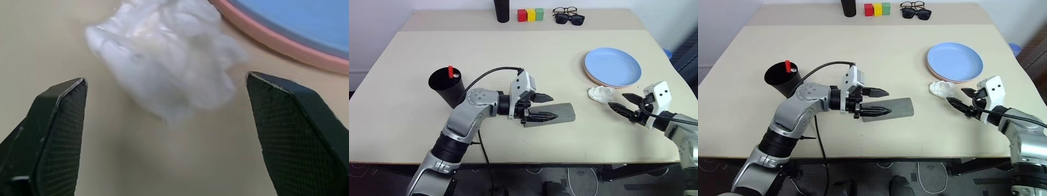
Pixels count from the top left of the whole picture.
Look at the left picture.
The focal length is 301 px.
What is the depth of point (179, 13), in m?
0.155
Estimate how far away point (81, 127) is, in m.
0.093
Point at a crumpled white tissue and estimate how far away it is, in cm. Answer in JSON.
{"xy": [163, 51], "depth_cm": 15.2}
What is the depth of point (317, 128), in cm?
6.4
